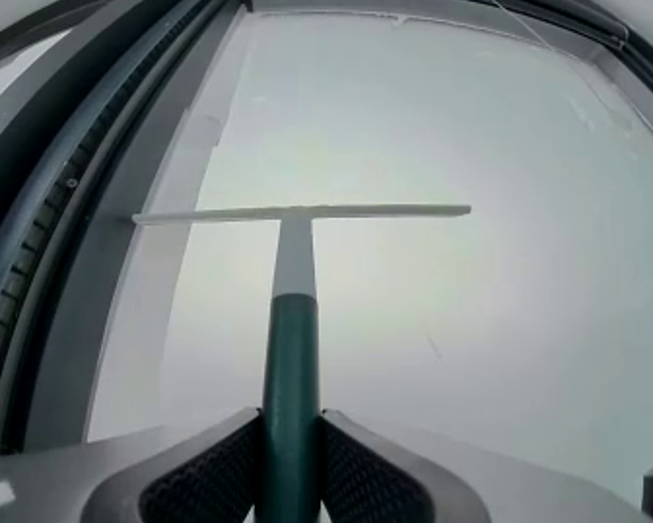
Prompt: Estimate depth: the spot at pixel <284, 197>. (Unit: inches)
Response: About 9.0 in.

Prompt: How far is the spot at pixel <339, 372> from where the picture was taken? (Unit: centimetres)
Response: Close to 16.7 cm.

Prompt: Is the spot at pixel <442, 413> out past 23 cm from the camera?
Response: no

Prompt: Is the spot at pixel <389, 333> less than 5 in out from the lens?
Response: no

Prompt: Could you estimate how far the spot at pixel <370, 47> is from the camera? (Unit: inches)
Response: Its depth is about 14.9 in.

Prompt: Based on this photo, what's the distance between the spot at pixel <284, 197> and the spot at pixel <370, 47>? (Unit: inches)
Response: ~12.4 in

